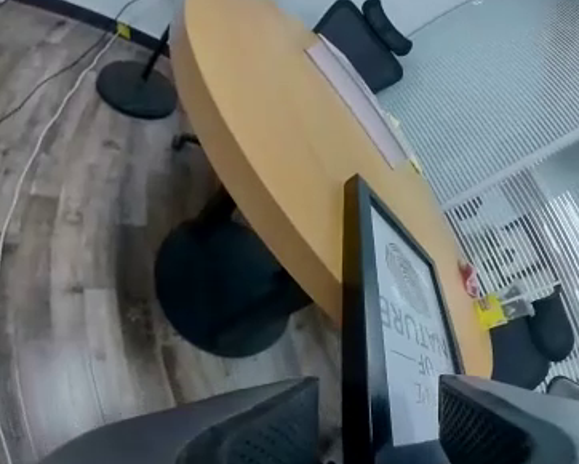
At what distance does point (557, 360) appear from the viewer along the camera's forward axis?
414 mm

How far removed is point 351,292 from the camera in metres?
0.119

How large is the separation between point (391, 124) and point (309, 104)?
232 millimetres

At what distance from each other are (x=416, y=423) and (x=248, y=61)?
0.917ft

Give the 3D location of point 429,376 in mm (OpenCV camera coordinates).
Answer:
(84, 94, 119)

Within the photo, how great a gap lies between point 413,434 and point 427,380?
0.159ft

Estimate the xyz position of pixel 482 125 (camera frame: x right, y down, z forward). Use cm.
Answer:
(81.6, -52.5, 81.9)

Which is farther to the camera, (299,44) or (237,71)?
(299,44)

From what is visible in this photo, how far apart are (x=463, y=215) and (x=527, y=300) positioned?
2.046 feet

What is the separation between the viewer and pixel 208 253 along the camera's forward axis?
33.15 inches

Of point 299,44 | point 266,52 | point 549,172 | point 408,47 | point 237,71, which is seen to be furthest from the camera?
point 408,47

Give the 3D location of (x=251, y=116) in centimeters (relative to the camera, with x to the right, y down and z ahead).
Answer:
(-2.6, -7.3, 15.5)

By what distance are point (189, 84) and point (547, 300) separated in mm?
908

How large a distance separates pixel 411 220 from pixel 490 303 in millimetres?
310

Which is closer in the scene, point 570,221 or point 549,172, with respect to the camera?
point 570,221

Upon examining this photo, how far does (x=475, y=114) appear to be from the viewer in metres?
0.844

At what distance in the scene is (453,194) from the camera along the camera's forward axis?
88.6 centimetres

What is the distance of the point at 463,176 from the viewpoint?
862mm

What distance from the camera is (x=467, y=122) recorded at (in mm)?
870

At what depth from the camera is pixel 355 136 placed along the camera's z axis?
320mm

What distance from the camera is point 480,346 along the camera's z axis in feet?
0.960

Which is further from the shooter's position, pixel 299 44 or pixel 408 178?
pixel 408 178

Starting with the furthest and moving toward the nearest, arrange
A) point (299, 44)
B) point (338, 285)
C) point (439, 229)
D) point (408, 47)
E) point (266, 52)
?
point (408, 47), point (439, 229), point (299, 44), point (266, 52), point (338, 285)
